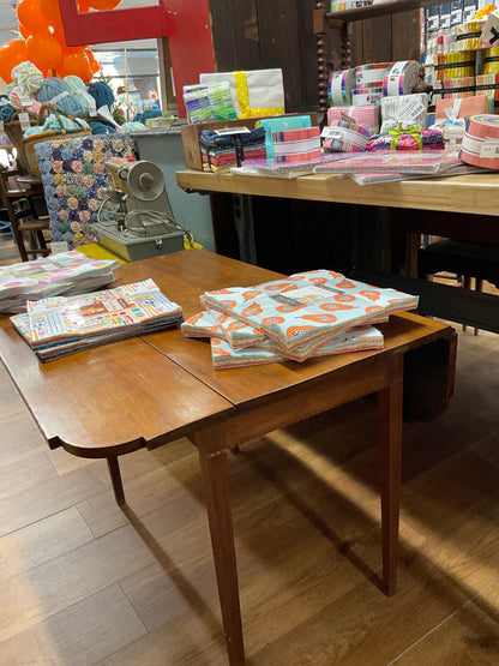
How far apart, point to point, are the table leg at (390, 472) and the spot at pixel (26, 448) in cm? Round it. Spell it out.
Answer:
One hundred forty-six centimetres.
What's the distance to the table leg at (390, 472) from the camera position in cm? Round it. Spell it out.
Answer:
One hundred eighty-six centimetres.
Depth of the spot at pixel (198, 546) from the viewer in cm? Round it. Spell it out.
Answer:
Two hundred nineteen centimetres.
I need the actual distance from the spot at pixel (494, 167) to the spot at pixel (198, 546), not the on-screen one. I need it in cm. Round it. Spell it out.
Answer:
One hundred thirty centimetres.
Estimate the camera's range to the spot at pixel (26, 448). I need it in cm. Round it. Spell it out.
Answer:
Two hundred seventy-six centimetres.
Range to the spot at pixel (494, 167) in cm? Round it. Spell it out.
Answer:
One hundred eighty-five centimetres.
Tell me the distance from the viewpoint to the spot at pixel (88, 547). I need it in cm. Round it. Spell it out.
Answer:
Two hundred twenty-three centimetres.
